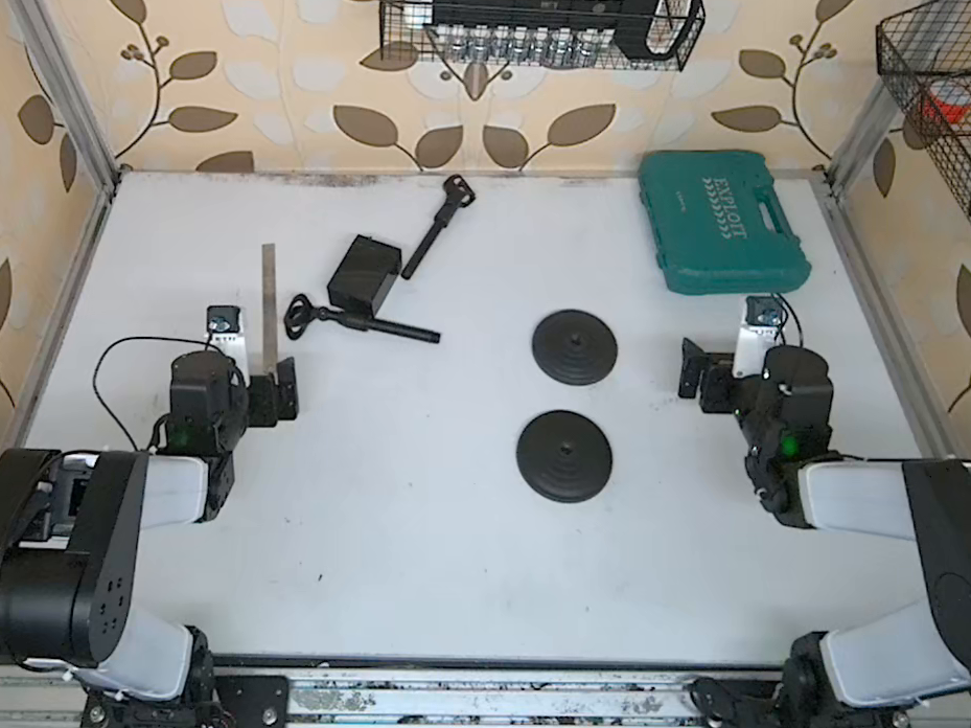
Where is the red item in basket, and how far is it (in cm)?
(946, 100), 89.5 cm
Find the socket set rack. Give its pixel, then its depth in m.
(652, 10), 0.856 m
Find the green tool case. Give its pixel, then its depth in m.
(715, 222), 1.101 m
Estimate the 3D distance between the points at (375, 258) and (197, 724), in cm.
58.9
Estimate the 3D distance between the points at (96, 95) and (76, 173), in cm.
13.1
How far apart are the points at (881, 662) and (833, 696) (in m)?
0.083
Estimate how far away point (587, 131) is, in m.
1.203
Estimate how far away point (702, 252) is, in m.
1.088
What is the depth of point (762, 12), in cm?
103.7
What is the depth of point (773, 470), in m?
0.725
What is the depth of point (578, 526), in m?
0.877
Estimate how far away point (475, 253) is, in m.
1.133
